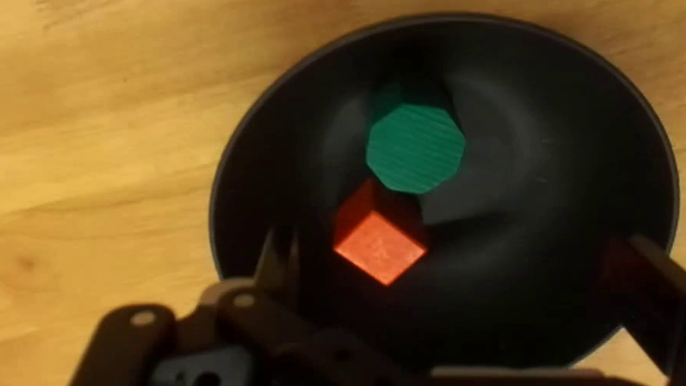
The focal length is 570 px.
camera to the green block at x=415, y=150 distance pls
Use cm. 21.9 cm
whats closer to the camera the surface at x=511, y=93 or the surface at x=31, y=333 the surface at x=511, y=93
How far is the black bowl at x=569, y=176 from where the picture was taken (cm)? 24.7 cm
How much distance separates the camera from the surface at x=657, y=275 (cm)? 13.2 cm
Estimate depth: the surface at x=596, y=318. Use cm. 23.6 cm
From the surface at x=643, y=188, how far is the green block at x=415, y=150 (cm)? 8.7 cm
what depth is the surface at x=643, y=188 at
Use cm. 21.5 cm
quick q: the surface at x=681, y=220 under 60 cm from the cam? yep
